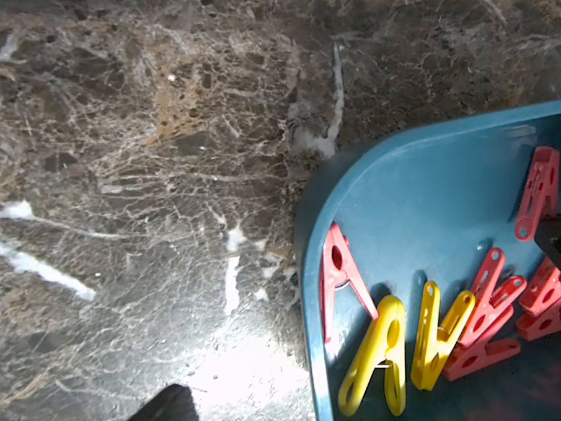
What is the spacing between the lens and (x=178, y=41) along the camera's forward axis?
0.607 feet

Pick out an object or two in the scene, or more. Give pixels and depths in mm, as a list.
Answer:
- red clothespin (537, 196): 229 mm

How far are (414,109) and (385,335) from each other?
0.11 metres

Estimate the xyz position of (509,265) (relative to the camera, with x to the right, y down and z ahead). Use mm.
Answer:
(143, 34, 241)

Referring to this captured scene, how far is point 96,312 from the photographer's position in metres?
0.20

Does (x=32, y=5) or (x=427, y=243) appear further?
(x=427, y=243)

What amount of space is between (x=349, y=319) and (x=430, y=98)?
118 millimetres

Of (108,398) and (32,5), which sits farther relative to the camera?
(108,398)

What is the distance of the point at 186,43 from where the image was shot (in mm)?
186

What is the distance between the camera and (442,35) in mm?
206

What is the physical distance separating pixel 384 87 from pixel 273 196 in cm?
7.6

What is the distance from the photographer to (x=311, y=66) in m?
0.20

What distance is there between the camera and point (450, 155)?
0.712 ft

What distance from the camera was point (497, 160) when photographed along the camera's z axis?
22.4 centimetres

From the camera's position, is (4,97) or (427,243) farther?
(427,243)

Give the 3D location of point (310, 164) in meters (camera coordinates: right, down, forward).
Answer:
(0.016, -0.021, 0.207)

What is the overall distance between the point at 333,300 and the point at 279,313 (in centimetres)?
2.8

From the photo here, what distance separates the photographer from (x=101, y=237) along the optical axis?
19.7 cm
